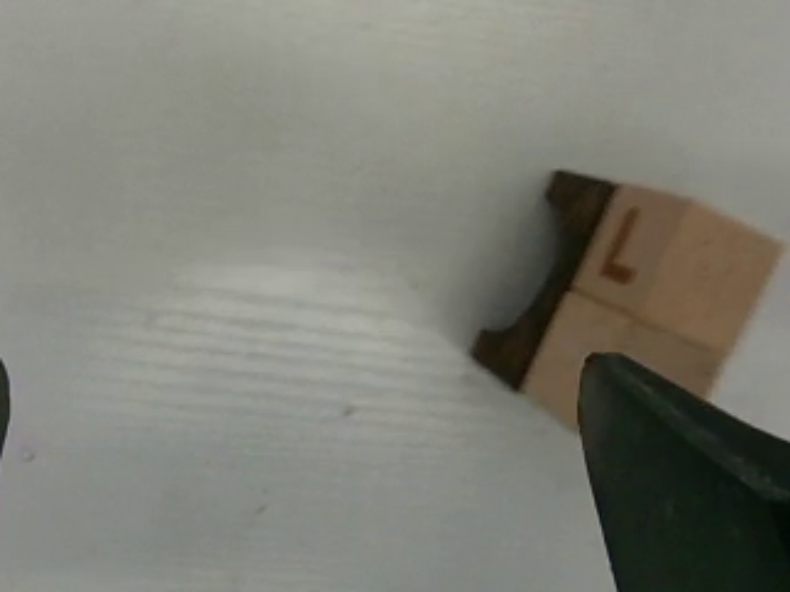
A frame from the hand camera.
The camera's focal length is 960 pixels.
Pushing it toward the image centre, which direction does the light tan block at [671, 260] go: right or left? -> Left.
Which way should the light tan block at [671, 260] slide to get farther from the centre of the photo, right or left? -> Right.
